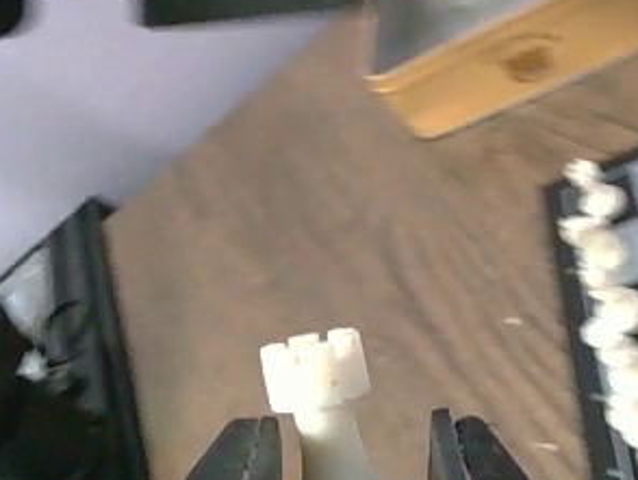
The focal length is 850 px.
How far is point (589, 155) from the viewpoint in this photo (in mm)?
436

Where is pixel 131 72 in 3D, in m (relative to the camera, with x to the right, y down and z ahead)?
(-0.165, -0.148, 0.740)

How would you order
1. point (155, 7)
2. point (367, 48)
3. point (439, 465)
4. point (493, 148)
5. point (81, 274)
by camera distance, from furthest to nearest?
1. point (81, 274)
2. point (367, 48)
3. point (493, 148)
4. point (155, 7)
5. point (439, 465)

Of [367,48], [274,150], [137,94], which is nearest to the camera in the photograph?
[367,48]

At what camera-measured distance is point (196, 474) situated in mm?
80

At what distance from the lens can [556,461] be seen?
350 mm

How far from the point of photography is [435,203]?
19.24 inches

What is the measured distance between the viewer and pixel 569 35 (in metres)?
0.454

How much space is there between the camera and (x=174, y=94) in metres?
0.762

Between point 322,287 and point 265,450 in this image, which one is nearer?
point 265,450

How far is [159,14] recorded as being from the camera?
0.578 feet

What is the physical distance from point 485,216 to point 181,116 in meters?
0.398

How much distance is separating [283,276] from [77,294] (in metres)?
0.212

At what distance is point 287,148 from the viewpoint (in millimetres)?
626

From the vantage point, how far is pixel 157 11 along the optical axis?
17.7cm

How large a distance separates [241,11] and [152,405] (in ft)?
1.384

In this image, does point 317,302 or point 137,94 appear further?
point 137,94

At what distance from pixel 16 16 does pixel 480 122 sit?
1.215ft

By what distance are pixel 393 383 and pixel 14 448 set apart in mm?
217

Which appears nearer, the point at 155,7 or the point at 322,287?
the point at 155,7

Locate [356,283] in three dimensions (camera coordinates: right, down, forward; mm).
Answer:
(22, 24, 489)

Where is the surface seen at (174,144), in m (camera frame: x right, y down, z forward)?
(-0.134, -0.089, 0.787)

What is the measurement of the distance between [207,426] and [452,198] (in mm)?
191
